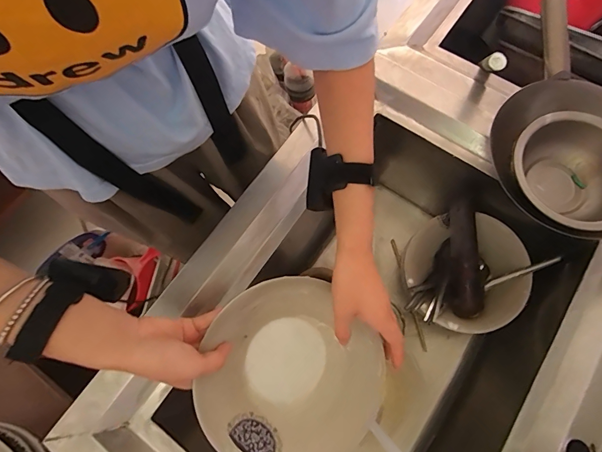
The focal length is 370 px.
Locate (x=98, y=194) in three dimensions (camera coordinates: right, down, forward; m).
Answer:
(-0.250, -0.041, 0.482)

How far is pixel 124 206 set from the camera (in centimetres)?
56.5

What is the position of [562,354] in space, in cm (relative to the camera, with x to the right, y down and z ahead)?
(33.0, 16.2, 44.4)

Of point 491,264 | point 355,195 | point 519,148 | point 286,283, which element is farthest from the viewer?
point 491,264

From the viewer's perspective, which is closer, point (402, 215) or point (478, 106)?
point (478, 106)

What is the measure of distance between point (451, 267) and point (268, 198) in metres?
0.327

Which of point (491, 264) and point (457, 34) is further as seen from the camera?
point (457, 34)

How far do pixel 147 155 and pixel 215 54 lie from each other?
15.5 centimetres

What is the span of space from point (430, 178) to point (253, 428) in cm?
50.0

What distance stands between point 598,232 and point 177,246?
2.085ft

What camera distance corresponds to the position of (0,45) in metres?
0.213

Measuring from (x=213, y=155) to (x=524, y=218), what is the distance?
1.694 ft

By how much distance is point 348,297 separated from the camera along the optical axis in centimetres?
37.2

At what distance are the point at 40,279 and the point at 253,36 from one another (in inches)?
11.52

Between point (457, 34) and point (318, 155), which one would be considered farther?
point (457, 34)

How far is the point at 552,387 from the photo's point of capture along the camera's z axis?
439 mm

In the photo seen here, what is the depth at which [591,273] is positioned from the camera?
1.557 feet

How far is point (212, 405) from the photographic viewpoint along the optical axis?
0.396 meters

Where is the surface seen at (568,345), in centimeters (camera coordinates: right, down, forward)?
(33.9, 15.1, 44.5)

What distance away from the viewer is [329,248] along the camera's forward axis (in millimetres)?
790

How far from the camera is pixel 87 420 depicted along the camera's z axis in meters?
0.478

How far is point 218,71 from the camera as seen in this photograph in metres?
0.476

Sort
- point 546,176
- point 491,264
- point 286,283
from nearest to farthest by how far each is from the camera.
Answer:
point 286,283 < point 546,176 < point 491,264
